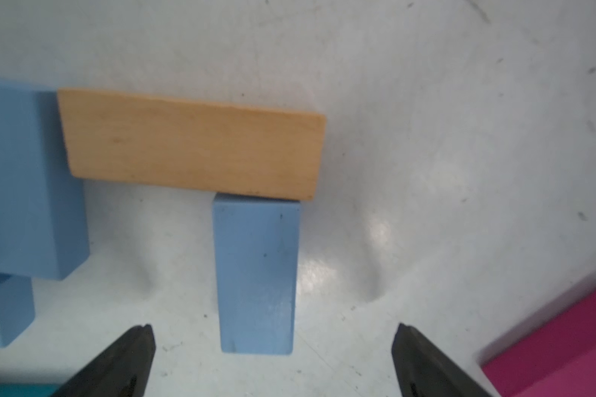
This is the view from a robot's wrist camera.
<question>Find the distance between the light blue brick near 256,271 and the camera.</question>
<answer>Around 3 inches</answer>
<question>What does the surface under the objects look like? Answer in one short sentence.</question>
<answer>It is a pale, whitish surface with some dark specks and scuffs.</answer>
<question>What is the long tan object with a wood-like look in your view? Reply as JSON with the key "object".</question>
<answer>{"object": "rectangular block"}</answer>
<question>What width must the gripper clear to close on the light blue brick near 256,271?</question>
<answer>Around 1 inch</answer>
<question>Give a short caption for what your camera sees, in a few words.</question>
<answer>Colourful blocks on a pale surface</answer>
